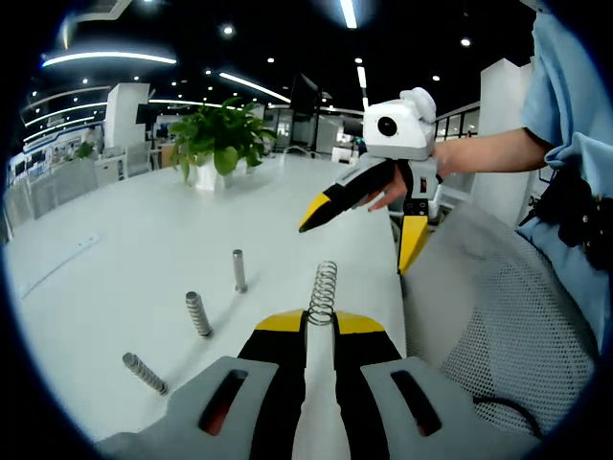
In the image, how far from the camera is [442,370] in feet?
0.456

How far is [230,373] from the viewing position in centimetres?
5.0

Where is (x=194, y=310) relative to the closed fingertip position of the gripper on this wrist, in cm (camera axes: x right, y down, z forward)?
(-11.1, 1.9, 3.1)

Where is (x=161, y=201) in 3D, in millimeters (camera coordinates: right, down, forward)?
(-448, -63, 468)

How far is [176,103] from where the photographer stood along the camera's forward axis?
157.65 inches

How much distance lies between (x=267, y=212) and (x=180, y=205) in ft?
0.815

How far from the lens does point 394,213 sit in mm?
1132

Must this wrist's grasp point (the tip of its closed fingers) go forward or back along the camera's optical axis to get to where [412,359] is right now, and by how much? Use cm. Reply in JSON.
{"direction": "back", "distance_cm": 6.1}

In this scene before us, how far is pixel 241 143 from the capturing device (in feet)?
1.825

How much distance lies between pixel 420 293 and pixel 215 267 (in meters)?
0.298

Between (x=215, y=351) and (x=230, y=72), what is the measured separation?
5.714 m

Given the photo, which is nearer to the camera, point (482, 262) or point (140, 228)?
point (482, 262)

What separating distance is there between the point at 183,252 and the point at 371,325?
31.7 centimetres

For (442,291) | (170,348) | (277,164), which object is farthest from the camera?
(277,164)

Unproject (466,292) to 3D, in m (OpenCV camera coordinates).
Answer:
(0.180, 0.082, 0.180)

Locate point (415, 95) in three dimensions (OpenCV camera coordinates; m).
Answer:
(0.112, -0.142, 0.172)

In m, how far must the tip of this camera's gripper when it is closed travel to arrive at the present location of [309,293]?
0.141

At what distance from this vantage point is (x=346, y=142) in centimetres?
534.2

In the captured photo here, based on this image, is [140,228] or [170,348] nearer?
[170,348]

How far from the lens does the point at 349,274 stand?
0.298 meters

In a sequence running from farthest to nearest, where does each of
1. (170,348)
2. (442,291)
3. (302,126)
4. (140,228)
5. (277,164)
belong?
(302,126) > (277,164) > (140,228) > (442,291) > (170,348)

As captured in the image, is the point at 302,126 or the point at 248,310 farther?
the point at 302,126

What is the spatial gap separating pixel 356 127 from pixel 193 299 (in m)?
5.235

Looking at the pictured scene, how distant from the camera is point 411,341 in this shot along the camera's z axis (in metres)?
0.199

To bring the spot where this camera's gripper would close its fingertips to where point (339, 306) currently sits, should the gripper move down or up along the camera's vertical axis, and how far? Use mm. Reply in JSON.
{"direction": "down", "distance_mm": 44}

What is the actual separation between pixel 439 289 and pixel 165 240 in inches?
17.90

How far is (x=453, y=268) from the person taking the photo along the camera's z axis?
8.57 inches
